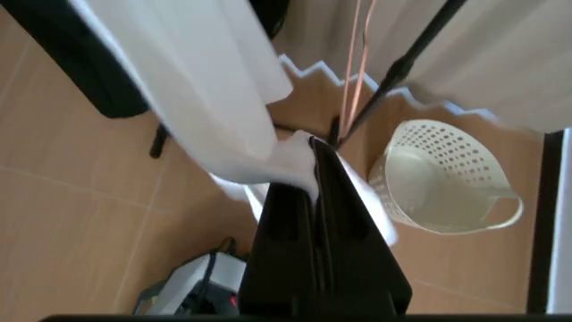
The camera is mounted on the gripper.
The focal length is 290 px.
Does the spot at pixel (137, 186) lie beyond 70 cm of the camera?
yep
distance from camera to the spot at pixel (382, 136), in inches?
53.9 in
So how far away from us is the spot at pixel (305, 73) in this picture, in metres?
1.415 m
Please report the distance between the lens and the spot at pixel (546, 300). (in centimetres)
116.0 cm
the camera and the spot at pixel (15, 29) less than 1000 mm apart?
nope
